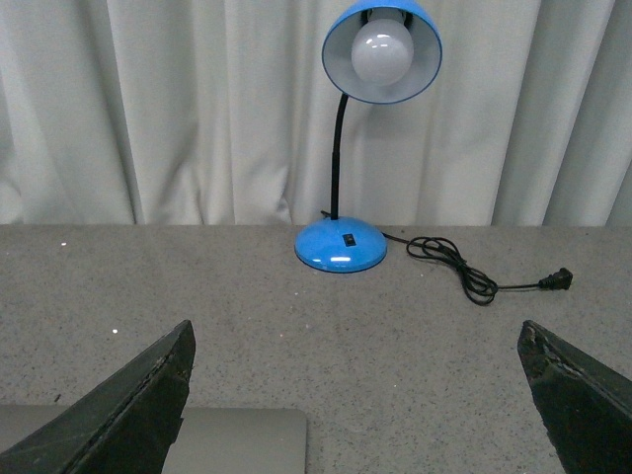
Q1. point (88, 34) further than 1m from cam
Answer yes or no.
A1. no

Q2. the lamp at (382, 59) further than 0.6m from cam
Answer yes or no.
A2. no

Q3. point (156, 137) further than 0.3m from cam
Answer yes or no.
A3. yes

Q4. point (210, 211) further than 0.3m from cam
Answer yes or no.
A4. yes

Q5. point (532, 118) further than 0.39m from cam
Answer yes or no.
A5. yes

Q6. point (23, 191) further than 0.44m from cam
Answer yes or no.
A6. yes

Q7. What's the camera depth reading for point (322, 187)? Give it in metres. Leave out the unit.
A7. 0.645

Q8. Distance from camera to point (176, 155): does it exceed 2m? Answer yes or no.
A8. no

